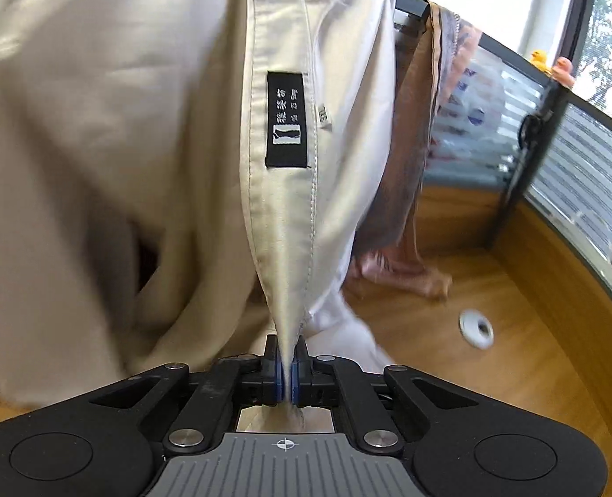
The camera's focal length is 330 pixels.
From where this photo was taken, how far away is the spot at pixel <563, 200>, in cm? 43.9 cm.
How far off is the spot at pixel <421, 135> from whoever took this picture, in cm? 32.7 cm.
What depth would a depth sensor at the camera report for the spot at pixel <415, 332>, in cm? 40.7 cm.
